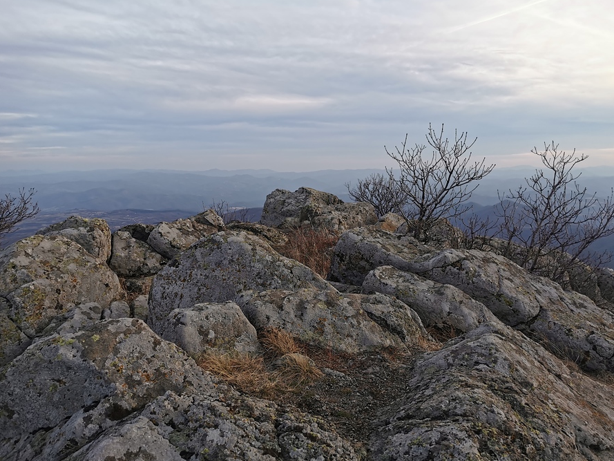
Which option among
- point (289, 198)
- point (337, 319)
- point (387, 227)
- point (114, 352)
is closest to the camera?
point (114, 352)

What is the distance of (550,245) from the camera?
21067 mm

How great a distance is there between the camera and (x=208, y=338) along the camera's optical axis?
19.0 feet

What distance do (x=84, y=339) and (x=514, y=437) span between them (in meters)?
5.16

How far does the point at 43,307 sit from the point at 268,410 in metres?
6.42

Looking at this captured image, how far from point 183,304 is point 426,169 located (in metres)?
12.2

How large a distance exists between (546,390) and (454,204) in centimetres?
1175

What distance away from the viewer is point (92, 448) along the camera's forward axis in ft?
10.5

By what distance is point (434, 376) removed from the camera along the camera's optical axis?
519 cm

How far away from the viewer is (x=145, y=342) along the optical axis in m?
4.62

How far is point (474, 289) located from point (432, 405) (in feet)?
20.5

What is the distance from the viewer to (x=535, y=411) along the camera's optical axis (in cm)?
434

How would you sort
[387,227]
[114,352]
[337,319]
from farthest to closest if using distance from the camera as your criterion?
[387,227]
[337,319]
[114,352]

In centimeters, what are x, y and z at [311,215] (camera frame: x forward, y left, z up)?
(1902, -26, 81)

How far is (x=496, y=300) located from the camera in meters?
9.62

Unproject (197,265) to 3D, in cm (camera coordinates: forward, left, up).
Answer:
(862, 267, -86)

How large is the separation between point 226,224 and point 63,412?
14.8 m

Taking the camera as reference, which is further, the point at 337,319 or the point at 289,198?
the point at 289,198

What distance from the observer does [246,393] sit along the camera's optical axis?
15.3ft

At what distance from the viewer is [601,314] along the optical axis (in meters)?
10.5

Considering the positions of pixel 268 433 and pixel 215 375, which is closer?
pixel 268 433

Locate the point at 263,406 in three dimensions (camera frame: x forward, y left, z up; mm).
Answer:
(4019, 495, -2007)

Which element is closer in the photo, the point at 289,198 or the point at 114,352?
the point at 114,352
